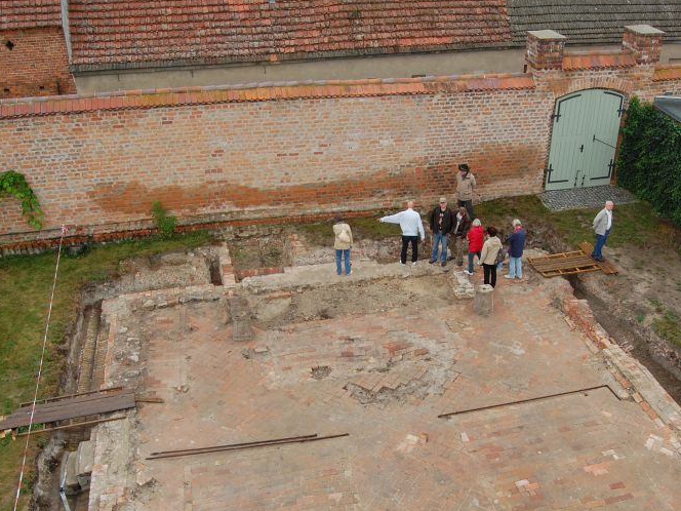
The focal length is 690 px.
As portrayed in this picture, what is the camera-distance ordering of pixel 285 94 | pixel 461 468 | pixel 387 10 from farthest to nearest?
pixel 387 10 → pixel 285 94 → pixel 461 468

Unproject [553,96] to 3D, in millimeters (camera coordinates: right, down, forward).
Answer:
(4724, -3514, 15061)

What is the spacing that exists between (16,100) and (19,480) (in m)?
7.70

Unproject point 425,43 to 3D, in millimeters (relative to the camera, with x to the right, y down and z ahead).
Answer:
(2050, -5102, 16585)

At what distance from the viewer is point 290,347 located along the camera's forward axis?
11.5 meters

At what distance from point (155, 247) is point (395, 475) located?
7935mm

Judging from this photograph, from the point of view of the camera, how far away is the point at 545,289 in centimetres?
1281

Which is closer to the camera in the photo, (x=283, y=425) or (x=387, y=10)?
(x=283, y=425)

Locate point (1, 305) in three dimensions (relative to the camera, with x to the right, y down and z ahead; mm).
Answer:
(-6220, 922, 13012)

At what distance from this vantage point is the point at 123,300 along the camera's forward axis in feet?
41.8

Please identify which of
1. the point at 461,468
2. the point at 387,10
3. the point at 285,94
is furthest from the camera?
the point at 387,10

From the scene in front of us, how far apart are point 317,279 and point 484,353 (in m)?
3.67

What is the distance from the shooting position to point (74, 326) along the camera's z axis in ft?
41.3

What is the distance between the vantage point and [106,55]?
15.9 metres

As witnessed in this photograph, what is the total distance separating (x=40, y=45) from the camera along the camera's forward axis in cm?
1758

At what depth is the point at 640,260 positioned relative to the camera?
44.7 ft

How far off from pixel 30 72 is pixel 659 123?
15302mm

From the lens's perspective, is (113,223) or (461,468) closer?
(461,468)

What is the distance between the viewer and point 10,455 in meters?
9.71

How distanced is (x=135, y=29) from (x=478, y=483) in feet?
41.8

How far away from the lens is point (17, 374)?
1127 centimetres

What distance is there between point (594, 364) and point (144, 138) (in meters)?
9.66

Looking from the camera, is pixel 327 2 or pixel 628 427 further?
pixel 327 2
